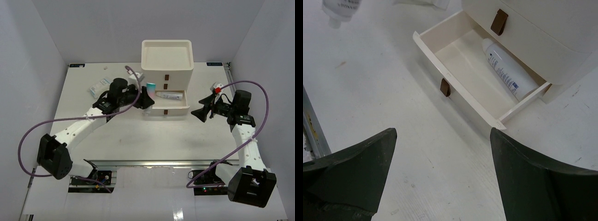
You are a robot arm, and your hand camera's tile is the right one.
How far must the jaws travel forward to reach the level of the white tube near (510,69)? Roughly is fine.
The white tube near (510,69) lies ahead of the gripper tips, along the gripper axis, by 21 centimetres.
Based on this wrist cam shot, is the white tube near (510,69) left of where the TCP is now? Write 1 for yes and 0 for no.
0
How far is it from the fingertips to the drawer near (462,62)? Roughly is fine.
The straight-line distance between the gripper tips and the drawer near (462,62) is 30 centimetres.
